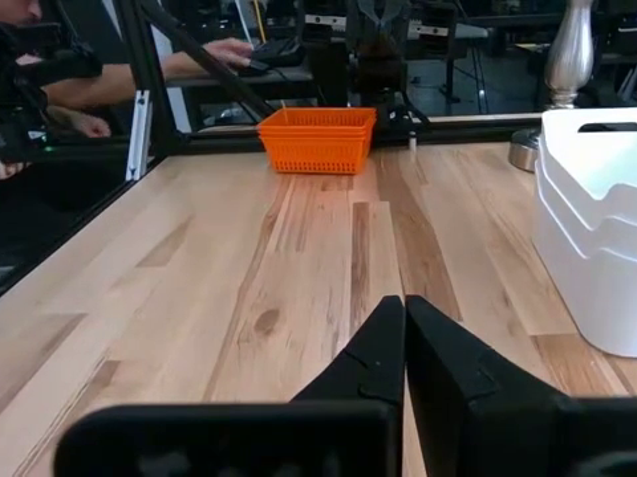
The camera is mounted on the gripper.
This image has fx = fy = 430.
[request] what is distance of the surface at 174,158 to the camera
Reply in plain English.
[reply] The surface at 174,158 sits 74.3 centimetres from the camera.
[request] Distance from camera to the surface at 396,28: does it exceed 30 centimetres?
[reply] yes
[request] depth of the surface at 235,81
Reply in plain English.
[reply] The distance from the camera to the surface at 235,81 comes out to 70.3 centimetres.
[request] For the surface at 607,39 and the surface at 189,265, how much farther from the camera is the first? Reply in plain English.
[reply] Measured from the camera, the surface at 607,39 sits behind the surface at 189,265 by 157.7 centimetres.
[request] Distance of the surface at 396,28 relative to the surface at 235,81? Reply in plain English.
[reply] The estimated distance from the surface at 396,28 to the surface at 235,81 is 29.5 centimetres.
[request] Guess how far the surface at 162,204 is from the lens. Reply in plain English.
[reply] Along the camera's viewing axis, the surface at 162,204 is 57.6 centimetres out.
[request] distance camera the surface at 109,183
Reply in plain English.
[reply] The depth of the surface at 109,183 is 69.1 centimetres.
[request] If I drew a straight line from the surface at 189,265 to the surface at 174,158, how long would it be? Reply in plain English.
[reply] The surface at 189,265 and the surface at 174,158 sit about 36.8 centimetres from each other.
